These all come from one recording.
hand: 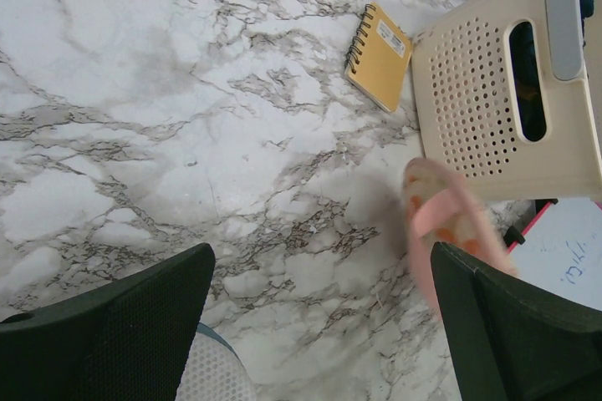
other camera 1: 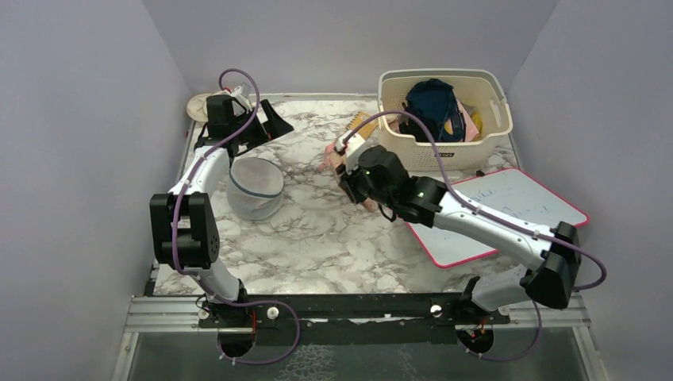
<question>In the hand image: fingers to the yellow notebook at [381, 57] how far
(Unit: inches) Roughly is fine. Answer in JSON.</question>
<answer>{"answer_in": 13}</answer>
